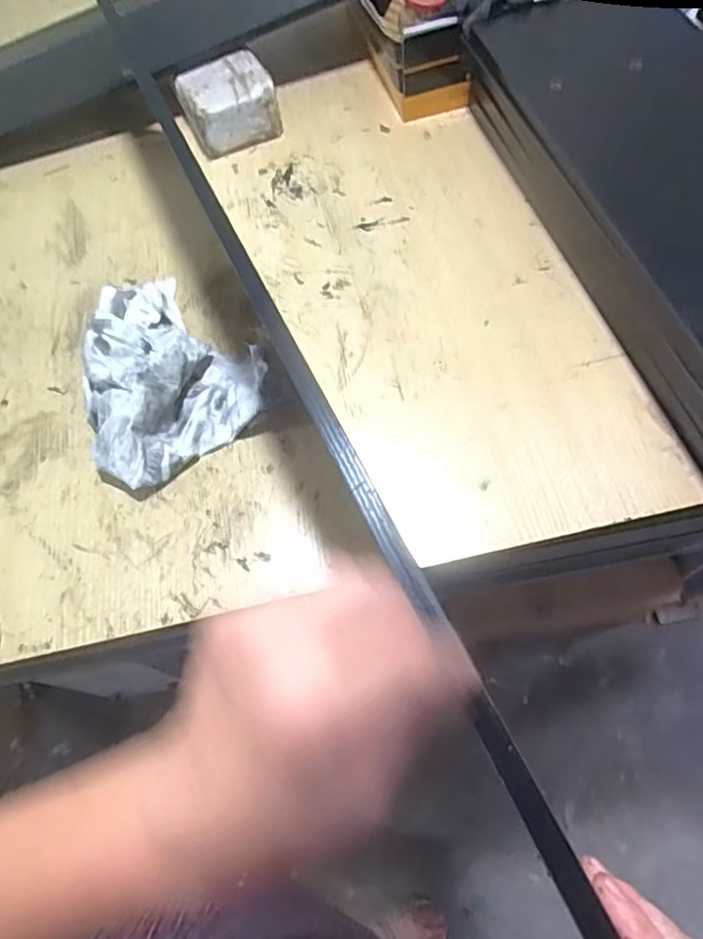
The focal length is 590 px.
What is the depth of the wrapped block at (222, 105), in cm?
76.8
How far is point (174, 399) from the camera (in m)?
0.568
